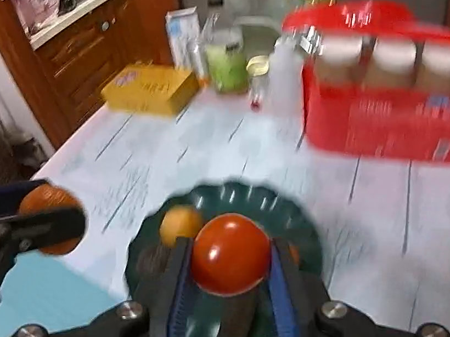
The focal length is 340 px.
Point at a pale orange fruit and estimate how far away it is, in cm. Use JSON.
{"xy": [178, 224], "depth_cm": 39.6}
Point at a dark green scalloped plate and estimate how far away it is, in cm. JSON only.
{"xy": [305, 220], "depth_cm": 40.1}
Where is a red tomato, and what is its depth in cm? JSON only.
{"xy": [230, 260], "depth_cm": 10.7}
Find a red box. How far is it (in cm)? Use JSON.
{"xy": [391, 121], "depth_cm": 40.8}
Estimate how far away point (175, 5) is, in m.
0.65
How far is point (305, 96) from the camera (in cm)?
45.1
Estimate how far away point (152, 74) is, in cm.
66.8
